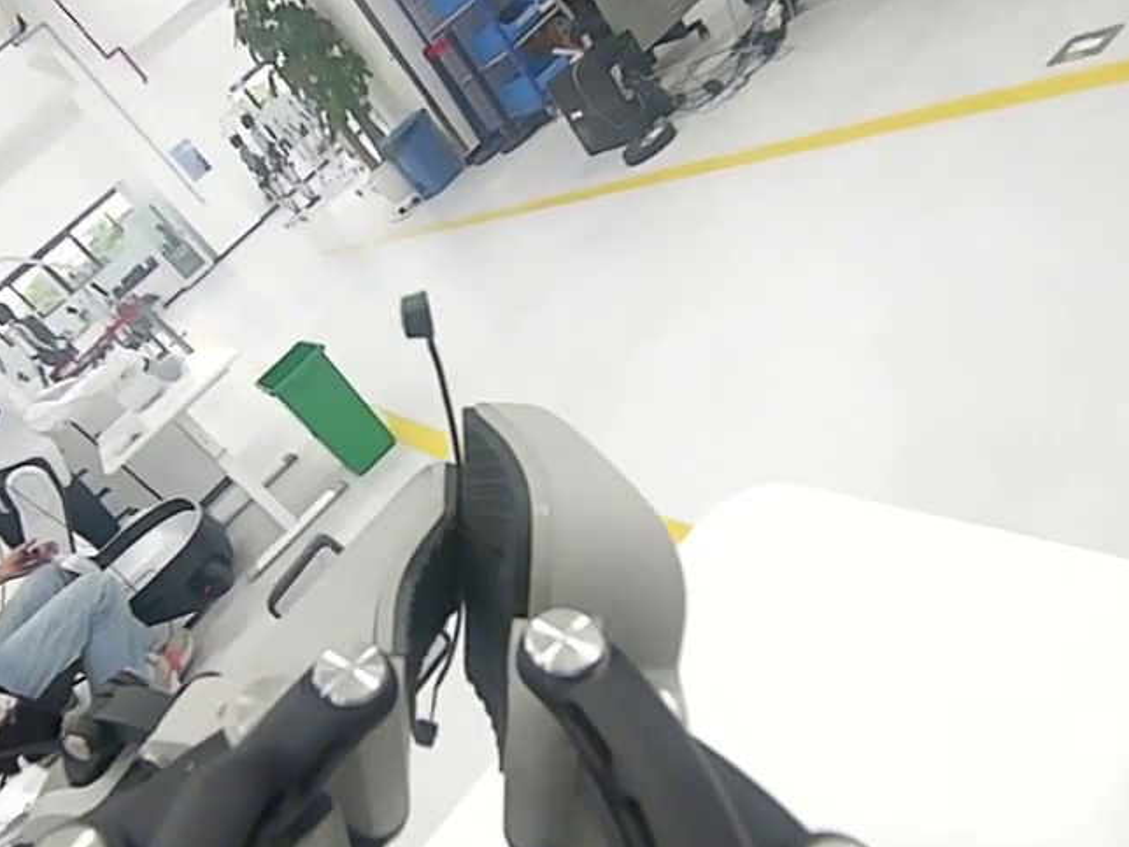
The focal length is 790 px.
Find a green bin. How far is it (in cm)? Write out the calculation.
Location: (305, 383)
Opposite edges: (281, 356), (381, 457)
Apparent size = sqrt((381 - 281)**2 + (457 - 356)**2) = 142 px
Actual size ~ 49.9 cm
Depth = focal length * actual size / apparent size = 790 * 49.9 / 142 = 277.6 cm
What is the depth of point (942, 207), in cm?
182.4
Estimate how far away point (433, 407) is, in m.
2.901
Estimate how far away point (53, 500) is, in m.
2.716
